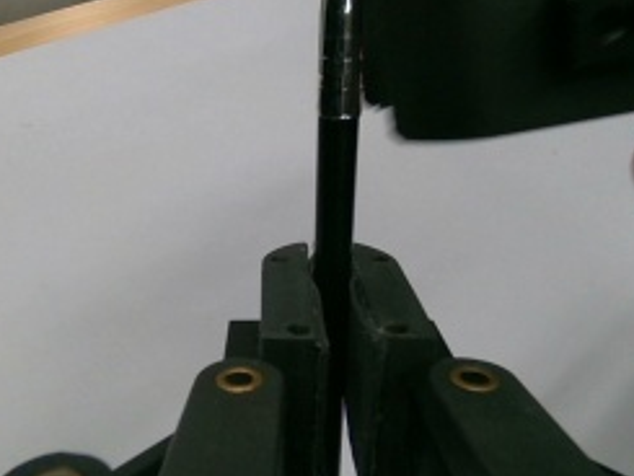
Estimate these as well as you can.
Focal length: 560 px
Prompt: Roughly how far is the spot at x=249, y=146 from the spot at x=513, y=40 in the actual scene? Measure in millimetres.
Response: 271 millimetres

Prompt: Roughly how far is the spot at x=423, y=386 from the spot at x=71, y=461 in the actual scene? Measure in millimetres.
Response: 44 millimetres

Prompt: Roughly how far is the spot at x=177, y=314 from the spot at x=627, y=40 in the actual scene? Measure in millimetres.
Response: 204 millimetres

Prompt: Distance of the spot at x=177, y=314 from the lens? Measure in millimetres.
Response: 237 millimetres

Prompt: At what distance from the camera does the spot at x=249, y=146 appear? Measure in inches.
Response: 12.8 inches

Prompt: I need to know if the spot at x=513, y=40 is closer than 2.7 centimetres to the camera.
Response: no

